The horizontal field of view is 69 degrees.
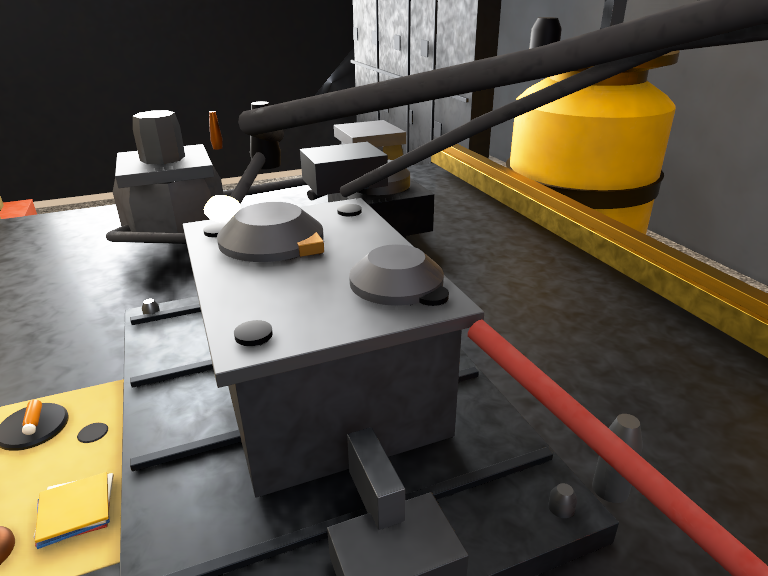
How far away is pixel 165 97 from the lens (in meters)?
5.214

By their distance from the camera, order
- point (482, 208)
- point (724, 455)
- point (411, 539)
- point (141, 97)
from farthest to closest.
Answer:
1. point (141, 97)
2. point (482, 208)
3. point (724, 455)
4. point (411, 539)

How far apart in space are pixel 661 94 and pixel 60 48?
15.691ft

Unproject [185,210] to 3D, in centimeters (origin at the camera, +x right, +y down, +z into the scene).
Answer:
(-80.2, -31.3, 223.7)

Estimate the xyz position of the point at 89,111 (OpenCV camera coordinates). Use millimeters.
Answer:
(-2677, -1604, 5034)

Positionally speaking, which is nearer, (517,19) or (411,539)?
(411,539)

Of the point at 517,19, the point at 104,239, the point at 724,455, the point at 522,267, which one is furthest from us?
the point at 517,19

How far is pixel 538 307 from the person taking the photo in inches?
73.21

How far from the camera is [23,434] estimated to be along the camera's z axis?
1329 millimetres

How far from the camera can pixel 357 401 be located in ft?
3.589

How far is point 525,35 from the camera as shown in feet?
17.768

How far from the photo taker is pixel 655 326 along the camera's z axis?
1.750 m

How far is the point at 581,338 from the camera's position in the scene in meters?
1.696

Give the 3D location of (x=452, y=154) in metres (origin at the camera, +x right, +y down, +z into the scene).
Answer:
(0.367, -0.715, 2.967)

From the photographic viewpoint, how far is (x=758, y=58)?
11.145ft

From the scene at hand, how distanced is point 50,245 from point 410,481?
6.529 feet

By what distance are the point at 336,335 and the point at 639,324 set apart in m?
1.174

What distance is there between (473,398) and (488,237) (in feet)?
3.750

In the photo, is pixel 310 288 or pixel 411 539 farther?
pixel 310 288

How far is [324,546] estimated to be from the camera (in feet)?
3.317

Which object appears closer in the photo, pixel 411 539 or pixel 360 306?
pixel 411 539

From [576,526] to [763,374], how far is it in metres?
0.870

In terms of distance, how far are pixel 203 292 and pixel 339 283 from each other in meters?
0.283
